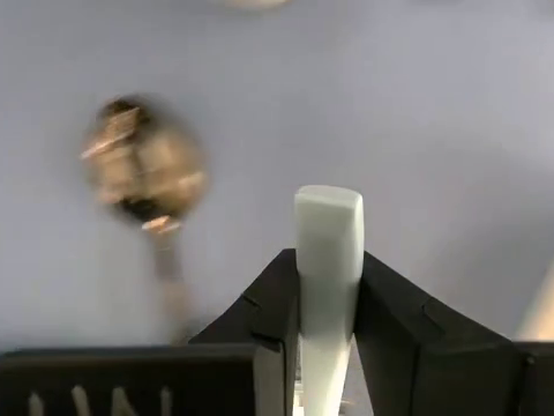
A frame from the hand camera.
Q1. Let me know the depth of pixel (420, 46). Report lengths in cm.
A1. The camera is 16.0 centimeters from pixel (420, 46).

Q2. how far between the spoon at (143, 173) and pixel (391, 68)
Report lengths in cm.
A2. Around 11.4 centimeters.

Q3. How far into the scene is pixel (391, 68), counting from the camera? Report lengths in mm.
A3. 160 millimeters.

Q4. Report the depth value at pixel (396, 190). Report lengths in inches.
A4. Depth: 6.7 inches.

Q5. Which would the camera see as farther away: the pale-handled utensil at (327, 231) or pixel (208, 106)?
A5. Farther: pixel (208, 106)

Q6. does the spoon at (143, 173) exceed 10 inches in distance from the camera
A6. No.

